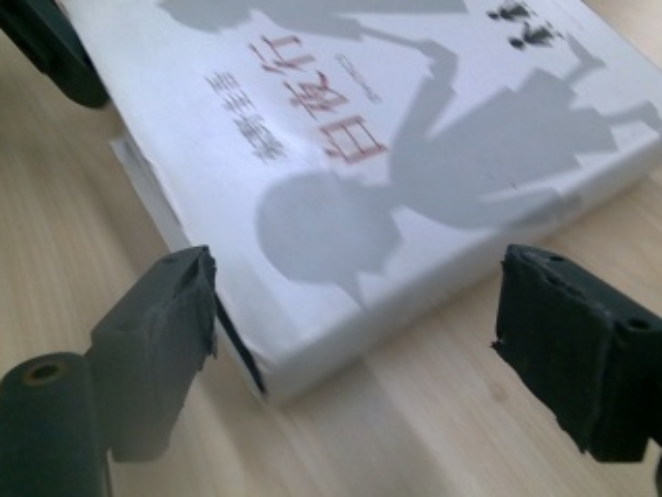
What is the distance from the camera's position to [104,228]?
0.182 metres

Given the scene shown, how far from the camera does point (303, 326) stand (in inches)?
4.41

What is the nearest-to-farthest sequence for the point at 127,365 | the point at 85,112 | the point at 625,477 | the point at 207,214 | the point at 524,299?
the point at 127,365 < the point at 524,299 < the point at 207,214 < the point at 625,477 < the point at 85,112

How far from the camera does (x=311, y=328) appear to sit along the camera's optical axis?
0.114 meters

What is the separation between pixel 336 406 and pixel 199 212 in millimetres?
76

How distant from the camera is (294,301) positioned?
100 millimetres

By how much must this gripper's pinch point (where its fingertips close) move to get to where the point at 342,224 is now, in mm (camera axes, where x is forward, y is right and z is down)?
(1, -2, -12)

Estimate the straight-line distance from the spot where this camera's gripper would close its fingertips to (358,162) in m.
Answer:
0.036

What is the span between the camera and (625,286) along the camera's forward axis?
0.179 m

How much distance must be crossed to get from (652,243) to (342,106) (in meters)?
0.148

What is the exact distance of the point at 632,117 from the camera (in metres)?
0.172

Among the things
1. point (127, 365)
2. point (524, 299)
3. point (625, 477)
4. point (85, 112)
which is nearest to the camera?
point (127, 365)

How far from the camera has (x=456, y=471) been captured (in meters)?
0.133

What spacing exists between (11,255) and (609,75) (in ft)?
0.802

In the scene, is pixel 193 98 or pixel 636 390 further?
pixel 193 98

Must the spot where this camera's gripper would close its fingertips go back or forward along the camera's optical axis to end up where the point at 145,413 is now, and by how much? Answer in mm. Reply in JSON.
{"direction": "back", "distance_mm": 49}

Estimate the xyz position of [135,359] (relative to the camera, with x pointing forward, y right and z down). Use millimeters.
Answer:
(63, -28, 16)

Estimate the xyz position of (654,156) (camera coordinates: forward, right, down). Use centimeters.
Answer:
(18.0, 12.7, -3.6)

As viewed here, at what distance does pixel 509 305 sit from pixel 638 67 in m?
0.153

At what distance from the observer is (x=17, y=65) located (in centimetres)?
24.9

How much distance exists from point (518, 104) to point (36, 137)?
0.710 feet

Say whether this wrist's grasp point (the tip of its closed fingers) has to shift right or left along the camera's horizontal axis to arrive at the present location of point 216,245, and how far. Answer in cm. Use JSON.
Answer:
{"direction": "left", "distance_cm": 3.2}

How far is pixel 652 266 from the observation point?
0.611 feet

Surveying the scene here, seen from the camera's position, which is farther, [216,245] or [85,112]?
[85,112]

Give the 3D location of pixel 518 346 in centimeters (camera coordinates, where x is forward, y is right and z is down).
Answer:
(8.9, 3.6, 1.9)

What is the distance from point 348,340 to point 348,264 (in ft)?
0.087
